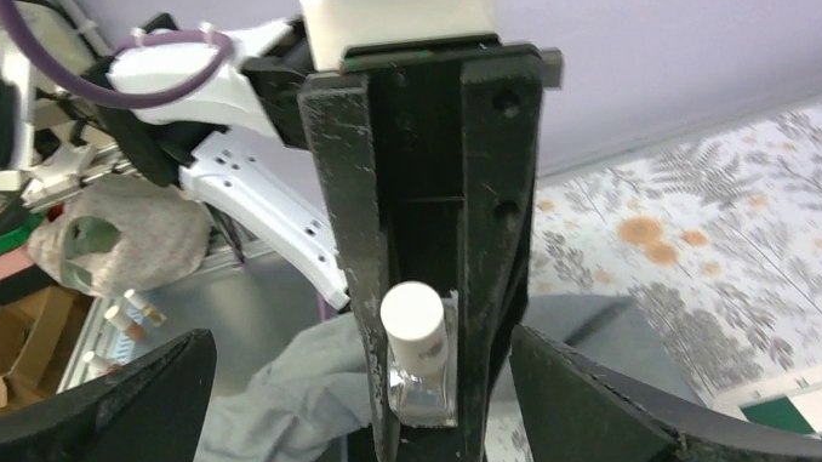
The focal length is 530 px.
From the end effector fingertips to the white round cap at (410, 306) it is 2.5 centimeters.
